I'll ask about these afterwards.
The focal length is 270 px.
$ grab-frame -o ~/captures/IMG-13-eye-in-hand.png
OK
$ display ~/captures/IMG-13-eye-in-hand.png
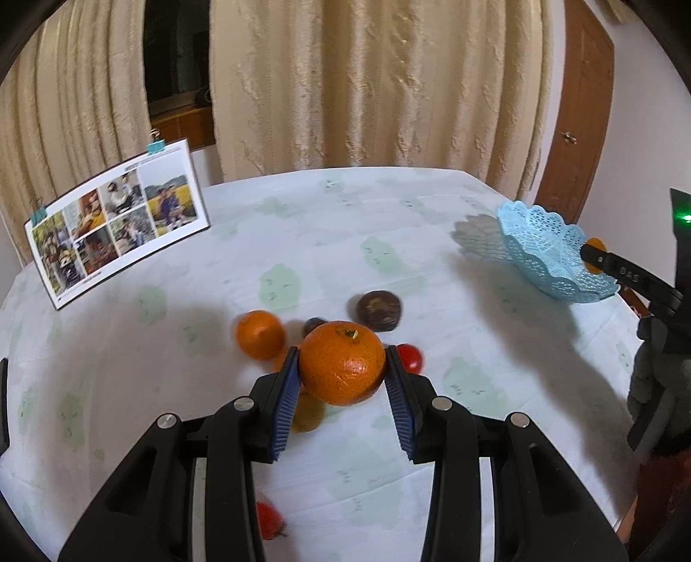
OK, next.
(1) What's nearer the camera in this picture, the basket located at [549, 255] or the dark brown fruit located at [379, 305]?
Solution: the dark brown fruit
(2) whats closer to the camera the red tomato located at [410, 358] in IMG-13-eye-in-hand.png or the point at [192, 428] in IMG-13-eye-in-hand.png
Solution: the point at [192, 428] in IMG-13-eye-in-hand.png
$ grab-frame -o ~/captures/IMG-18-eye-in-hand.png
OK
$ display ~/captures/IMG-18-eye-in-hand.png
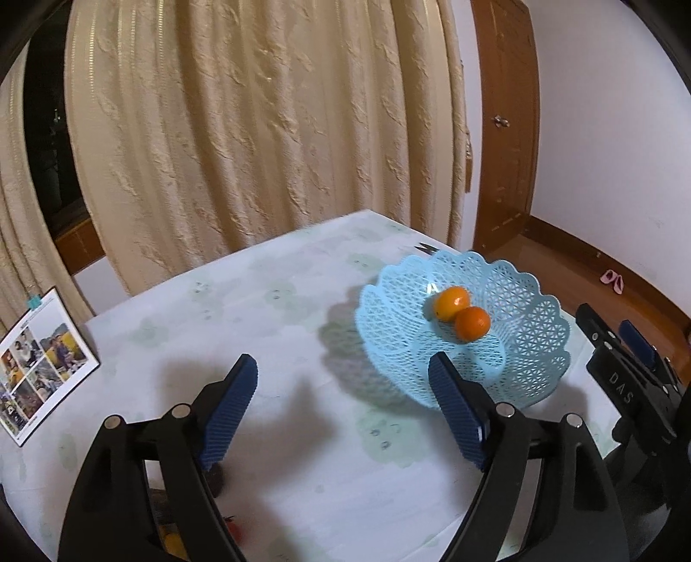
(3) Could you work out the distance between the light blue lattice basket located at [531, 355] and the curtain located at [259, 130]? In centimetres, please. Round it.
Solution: roughly 69 cm
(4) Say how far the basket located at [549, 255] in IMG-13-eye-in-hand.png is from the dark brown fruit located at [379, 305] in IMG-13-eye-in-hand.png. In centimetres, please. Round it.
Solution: roughly 33 cm
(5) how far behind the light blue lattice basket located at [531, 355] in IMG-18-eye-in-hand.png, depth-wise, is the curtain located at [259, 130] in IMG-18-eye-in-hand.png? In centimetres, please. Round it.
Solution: roughly 35 cm
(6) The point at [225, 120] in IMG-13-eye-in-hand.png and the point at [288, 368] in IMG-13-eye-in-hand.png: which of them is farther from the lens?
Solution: the point at [225, 120] in IMG-13-eye-in-hand.png
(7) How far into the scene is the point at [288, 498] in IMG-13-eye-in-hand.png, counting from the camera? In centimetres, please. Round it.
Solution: roughly 13 cm
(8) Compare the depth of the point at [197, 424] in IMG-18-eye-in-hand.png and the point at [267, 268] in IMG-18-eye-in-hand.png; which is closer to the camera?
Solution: the point at [197, 424] in IMG-18-eye-in-hand.png
